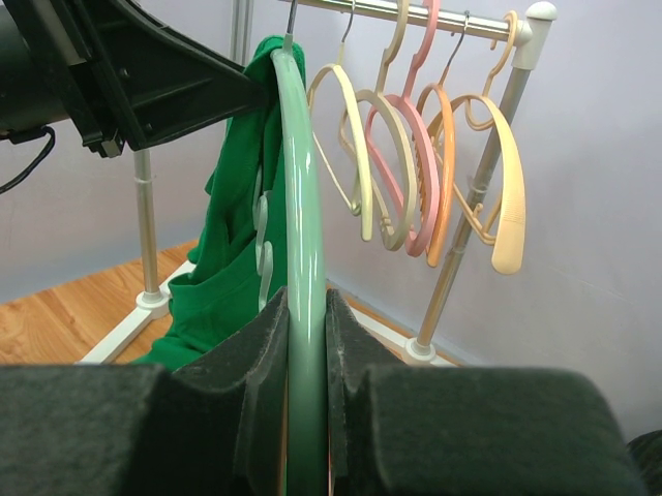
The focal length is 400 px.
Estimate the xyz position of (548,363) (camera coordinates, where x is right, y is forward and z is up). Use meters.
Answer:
(0.381, 0.689, -0.203)

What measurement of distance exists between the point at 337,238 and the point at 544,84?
480 mm

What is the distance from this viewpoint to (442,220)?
34.2 centimetres

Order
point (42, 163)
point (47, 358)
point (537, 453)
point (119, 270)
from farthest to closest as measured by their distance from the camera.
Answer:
point (119, 270), point (42, 163), point (47, 358), point (537, 453)

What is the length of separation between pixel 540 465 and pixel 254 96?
25.2 cm

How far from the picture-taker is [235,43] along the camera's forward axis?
878 millimetres

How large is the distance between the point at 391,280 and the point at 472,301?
16.7 cm

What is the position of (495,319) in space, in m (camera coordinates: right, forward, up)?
(0.304, 0.725, -0.135)

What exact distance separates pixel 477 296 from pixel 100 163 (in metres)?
0.756

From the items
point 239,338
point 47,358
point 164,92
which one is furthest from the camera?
point 47,358

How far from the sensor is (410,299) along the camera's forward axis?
821 mm

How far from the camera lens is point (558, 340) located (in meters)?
0.668

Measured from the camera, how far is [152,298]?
0.716m

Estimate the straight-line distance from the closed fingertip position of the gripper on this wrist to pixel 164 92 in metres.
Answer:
0.155

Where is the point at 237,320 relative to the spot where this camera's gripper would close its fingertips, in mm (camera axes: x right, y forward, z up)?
(-66, 172, -41)

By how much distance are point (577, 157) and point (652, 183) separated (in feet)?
0.315

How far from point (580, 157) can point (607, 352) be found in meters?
0.309

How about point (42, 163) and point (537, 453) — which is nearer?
point (537, 453)

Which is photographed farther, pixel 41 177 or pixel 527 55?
pixel 41 177

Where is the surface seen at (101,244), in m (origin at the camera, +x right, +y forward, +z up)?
(-0.477, 0.843, 0.002)

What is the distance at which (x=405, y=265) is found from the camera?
31.69 inches

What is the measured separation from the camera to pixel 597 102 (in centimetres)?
54.7

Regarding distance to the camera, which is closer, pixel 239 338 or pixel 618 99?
pixel 239 338

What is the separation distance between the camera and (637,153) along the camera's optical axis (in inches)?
21.06

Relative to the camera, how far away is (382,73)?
0.472 meters

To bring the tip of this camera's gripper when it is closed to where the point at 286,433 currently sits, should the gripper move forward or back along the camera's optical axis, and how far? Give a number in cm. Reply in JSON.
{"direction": "back", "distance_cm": 4.5}

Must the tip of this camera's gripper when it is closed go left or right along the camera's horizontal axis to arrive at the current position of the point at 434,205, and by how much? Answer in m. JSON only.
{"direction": "right", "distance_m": 0.096}
